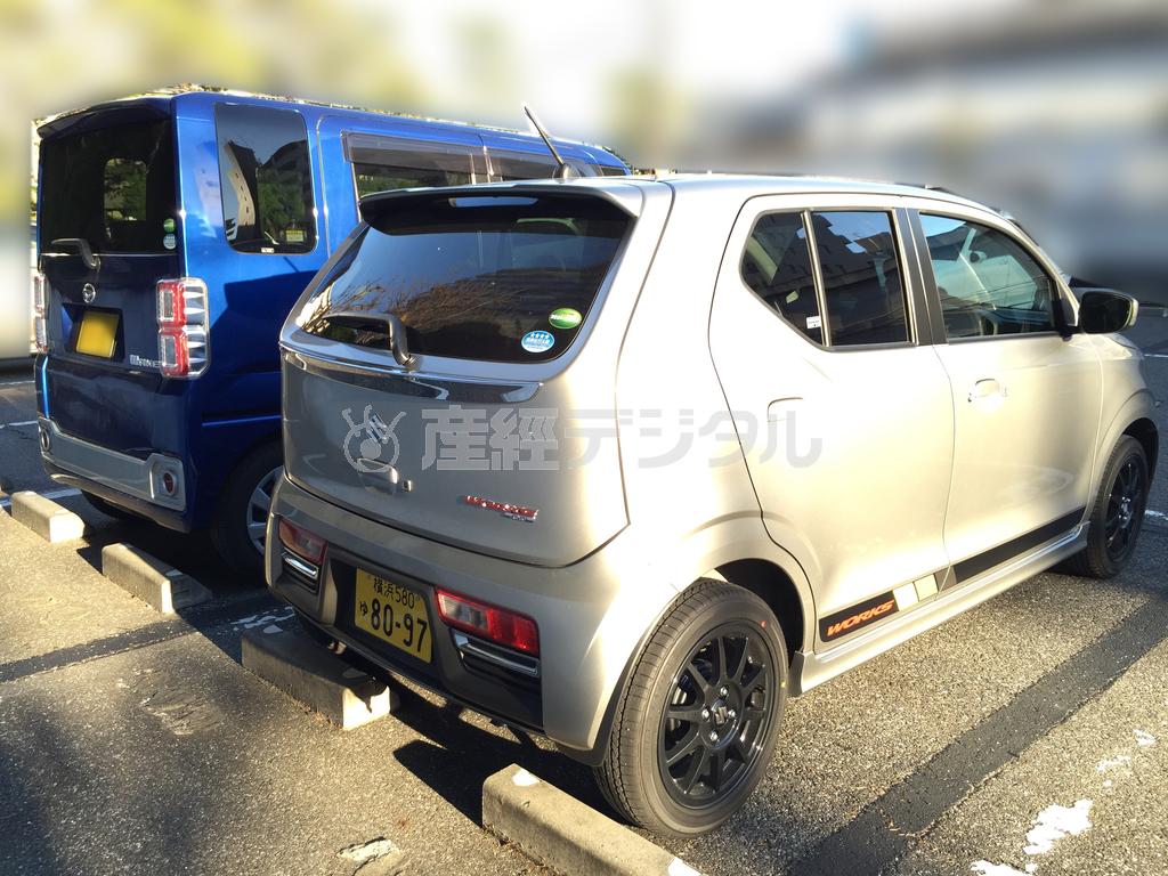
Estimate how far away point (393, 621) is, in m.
2.364
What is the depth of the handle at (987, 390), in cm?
284.8
